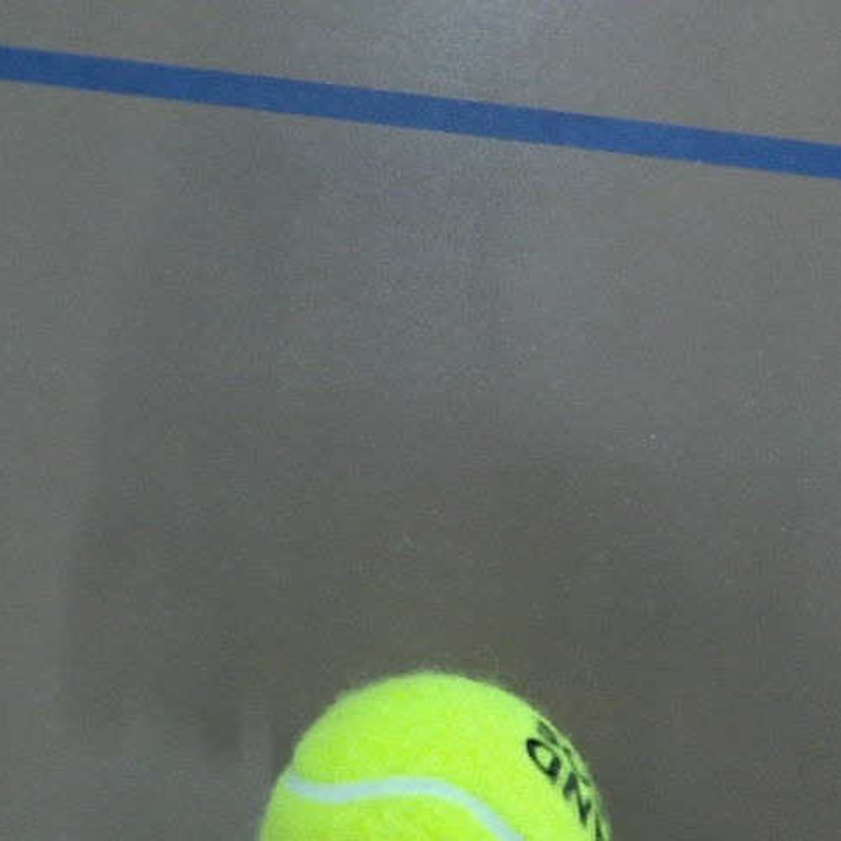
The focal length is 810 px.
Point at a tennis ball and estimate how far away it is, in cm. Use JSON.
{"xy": [426, 754], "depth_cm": 14.9}
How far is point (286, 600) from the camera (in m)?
0.21
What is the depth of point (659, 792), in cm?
20.7
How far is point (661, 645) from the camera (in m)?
0.21
